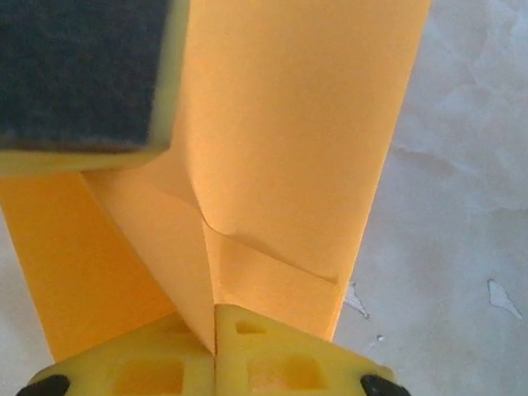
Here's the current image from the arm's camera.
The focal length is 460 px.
Query: I'm trying to aim at the thin orange-yellow paper sheet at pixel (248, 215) — tell me the sideways and up/down shift. In cm, please.
Result: Approximately 0.9 cm to the right and 0.8 cm up.
Query: Give the along-axis distance from the fingertip plane to the thin orange-yellow paper sheet. In cm, please.
Result: 3.0 cm more.
